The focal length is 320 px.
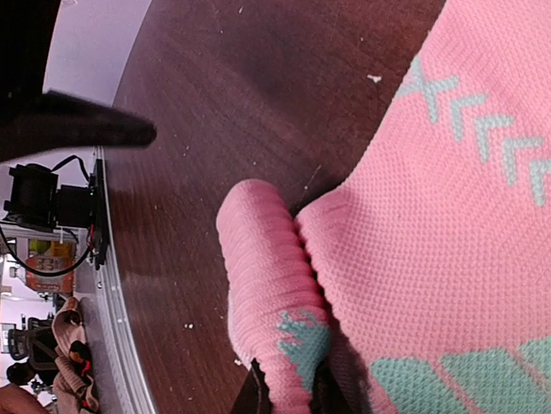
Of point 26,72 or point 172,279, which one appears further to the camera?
point 172,279

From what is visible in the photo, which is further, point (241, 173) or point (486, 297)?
point (241, 173)

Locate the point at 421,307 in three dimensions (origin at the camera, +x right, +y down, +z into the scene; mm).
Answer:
(33, 23, 66)

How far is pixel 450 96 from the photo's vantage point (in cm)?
6.8

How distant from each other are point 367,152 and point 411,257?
0.111 feet

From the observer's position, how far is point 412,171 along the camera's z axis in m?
0.076

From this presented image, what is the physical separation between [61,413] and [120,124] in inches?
28.72

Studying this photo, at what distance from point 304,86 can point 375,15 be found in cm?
3.9

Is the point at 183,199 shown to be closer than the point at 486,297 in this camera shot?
No

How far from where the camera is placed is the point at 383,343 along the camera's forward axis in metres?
0.067

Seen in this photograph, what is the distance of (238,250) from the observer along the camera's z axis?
94 millimetres

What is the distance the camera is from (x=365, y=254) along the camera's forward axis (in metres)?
0.079

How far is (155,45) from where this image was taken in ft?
1.026

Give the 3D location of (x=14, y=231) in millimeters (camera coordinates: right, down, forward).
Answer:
(-505, 48, 474)

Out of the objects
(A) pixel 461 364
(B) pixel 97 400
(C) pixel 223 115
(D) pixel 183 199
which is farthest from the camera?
(B) pixel 97 400

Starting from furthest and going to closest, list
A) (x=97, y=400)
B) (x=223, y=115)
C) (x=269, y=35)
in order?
(x=97, y=400)
(x=223, y=115)
(x=269, y=35)

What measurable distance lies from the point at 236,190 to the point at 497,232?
0.075m

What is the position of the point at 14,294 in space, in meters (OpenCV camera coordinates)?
(-2.963, 0.994, 2.691)

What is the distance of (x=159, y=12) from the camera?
33.9 centimetres

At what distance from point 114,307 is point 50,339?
228.8 centimetres

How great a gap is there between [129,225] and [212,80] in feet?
0.595

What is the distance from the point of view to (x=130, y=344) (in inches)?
11.04

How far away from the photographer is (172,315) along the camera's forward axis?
0.196 m
